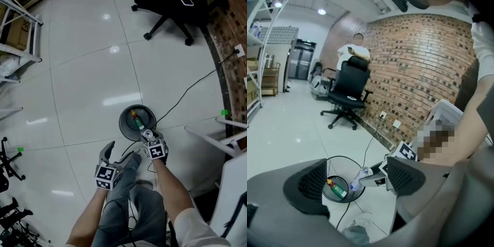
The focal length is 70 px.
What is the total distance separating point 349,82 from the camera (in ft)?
3.581

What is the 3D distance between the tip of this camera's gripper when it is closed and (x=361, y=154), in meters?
0.760

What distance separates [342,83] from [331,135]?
85.3 centimetres

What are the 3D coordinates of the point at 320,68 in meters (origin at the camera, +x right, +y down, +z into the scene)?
(-2.560, -2.999, 2.767)

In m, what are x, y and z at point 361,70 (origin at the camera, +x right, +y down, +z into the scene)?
(-0.127, -0.944, 1.111)

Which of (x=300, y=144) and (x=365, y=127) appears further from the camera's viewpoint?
(x=365, y=127)

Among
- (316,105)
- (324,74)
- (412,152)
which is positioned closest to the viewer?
(412,152)

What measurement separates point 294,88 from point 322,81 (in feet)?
5.081

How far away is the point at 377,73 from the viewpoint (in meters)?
1.103

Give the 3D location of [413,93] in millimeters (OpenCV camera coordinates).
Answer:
(552, -375, 850)

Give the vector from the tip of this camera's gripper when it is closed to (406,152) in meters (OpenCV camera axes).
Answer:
(0.108, 0.025, 0.072)

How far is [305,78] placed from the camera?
3482 millimetres

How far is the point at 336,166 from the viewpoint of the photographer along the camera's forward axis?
0.543 meters

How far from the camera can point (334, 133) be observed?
871mm

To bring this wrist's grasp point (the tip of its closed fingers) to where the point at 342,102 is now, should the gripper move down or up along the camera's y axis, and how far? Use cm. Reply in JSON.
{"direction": "up", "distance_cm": 30.3}

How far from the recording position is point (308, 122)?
778 mm

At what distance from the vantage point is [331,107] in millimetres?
1493

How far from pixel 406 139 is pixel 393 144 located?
0.205 m

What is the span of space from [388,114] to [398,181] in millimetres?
1066

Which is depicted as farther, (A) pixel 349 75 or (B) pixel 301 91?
(B) pixel 301 91

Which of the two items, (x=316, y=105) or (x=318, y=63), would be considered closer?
(x=316, y=105)

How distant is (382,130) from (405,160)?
3.605 ft

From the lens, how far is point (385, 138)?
1119mm

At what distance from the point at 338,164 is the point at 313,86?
195.8cm

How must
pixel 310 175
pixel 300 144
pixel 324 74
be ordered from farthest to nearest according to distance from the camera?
pixel 324 74 → pixel 300 144 → pixel 310 175

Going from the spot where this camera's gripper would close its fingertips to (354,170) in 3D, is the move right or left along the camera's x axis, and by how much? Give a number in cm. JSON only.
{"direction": "left", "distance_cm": 11.9}

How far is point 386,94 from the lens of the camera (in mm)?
1060
